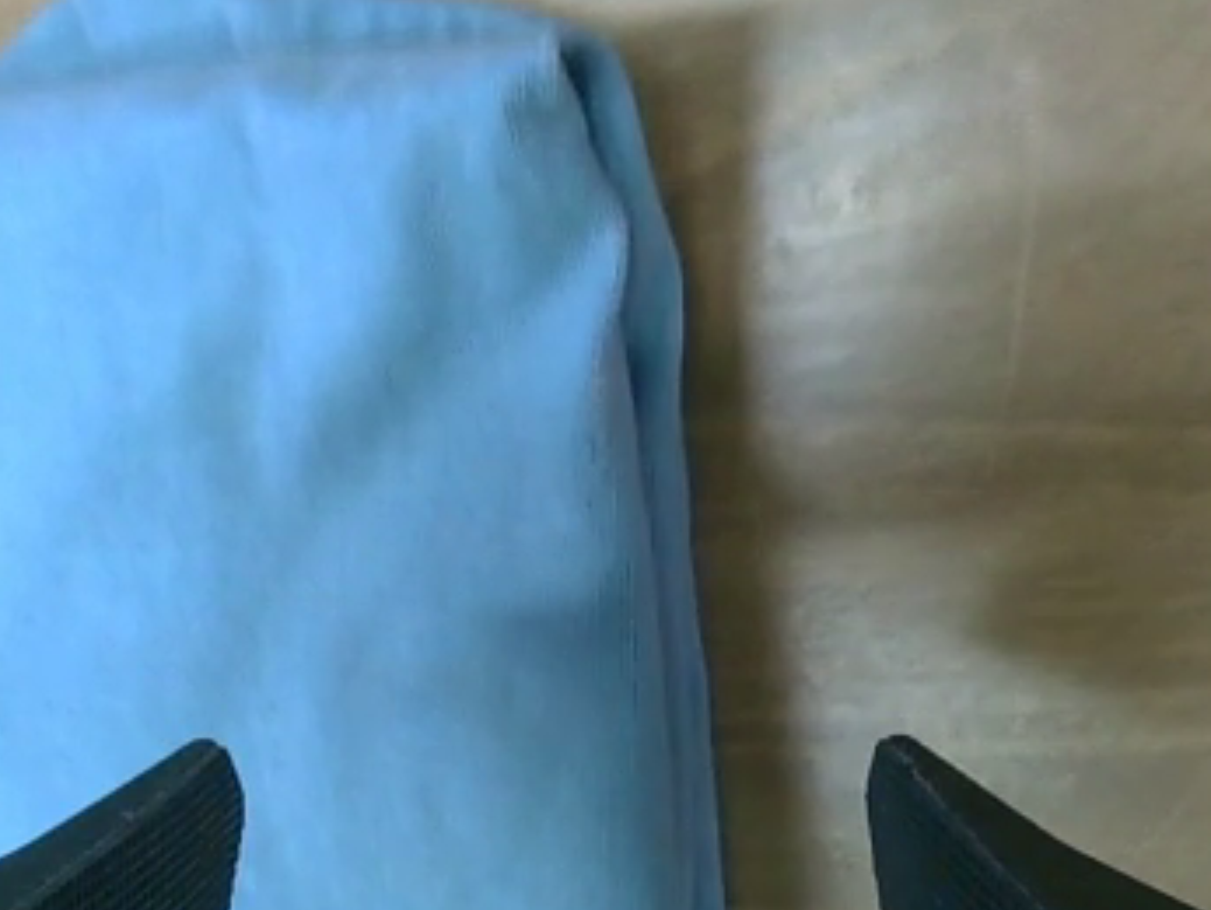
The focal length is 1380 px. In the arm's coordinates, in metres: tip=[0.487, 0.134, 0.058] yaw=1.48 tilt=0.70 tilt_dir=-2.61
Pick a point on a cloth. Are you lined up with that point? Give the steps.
Cloth: at (197, 376)
Where the gripper would land if lowered vertically: (595, 724)
Gap right in the picture ≈ -0.053 m
Gap up in the picture ≈ 0.037 m
Picture right, in the arm's axes = (cos(yaw), sin(yaw)) = (cos(1.48), sin(1.48)) = (0.091, 0.996)
Picture up, in the arm's axes = (-sin(yaw), cos(yaw)) = (-0.996, 0.091)
Move = gap right × picture right + gap up × picture up = -0.053 × (0.091, 0.996) + 0.037 × (-0.996, 0.091) = (-0.042, -0.049) m
Target = tip + move = (0.487, 0.134) + (-0.042, -0.049) = (0.445, 0.085) m
Length of the move = √((-0.042)² + (-0.049)²) = 0.065 m
Lined up (within 0.02 m)? 0.065 ≥ 0.02, so no
